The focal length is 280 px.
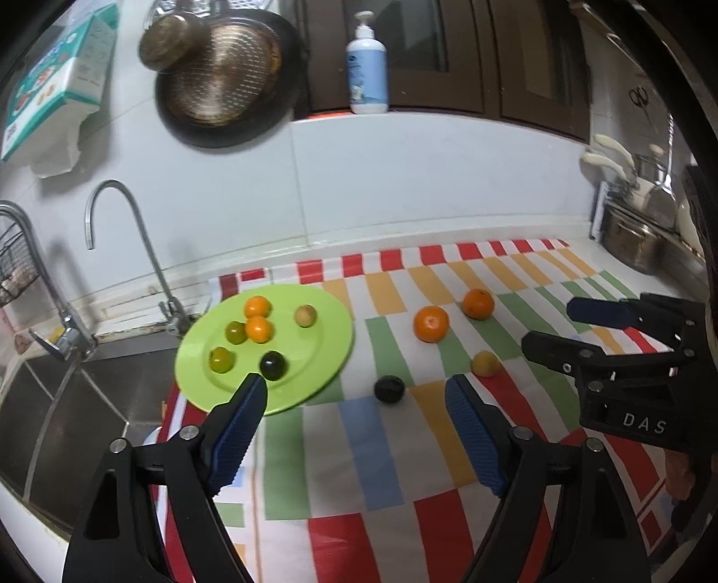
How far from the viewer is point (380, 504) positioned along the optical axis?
0.541 feet

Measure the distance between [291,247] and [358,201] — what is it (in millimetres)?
130

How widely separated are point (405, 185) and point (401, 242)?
0.321 feet

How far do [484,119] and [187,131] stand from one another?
1.543ft

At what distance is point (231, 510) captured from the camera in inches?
6.23

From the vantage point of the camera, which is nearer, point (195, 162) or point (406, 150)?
point (195, 162)

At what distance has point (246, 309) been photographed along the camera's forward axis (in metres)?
0.34

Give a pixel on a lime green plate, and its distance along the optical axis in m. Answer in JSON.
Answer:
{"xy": [322, 350], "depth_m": 0.291}

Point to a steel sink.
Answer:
(58, 404)

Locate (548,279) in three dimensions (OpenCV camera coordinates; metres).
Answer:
(0.327, -0.043, 0.385)

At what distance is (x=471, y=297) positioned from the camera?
0.32 meters

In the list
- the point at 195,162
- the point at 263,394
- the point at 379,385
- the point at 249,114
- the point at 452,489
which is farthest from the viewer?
the point at 195,162

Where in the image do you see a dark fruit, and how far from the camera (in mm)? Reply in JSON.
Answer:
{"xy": [389, 388], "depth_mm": 232}

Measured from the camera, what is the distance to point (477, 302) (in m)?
0.31

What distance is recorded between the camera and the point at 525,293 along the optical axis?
1.181 feet

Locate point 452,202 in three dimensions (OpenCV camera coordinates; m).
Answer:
(0.171, -0.180, 0.442)

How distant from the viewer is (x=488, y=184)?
432mm

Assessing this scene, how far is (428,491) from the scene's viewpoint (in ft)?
0.55

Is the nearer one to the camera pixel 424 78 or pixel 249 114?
pixel 249 114

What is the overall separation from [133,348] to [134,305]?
0.350 feet
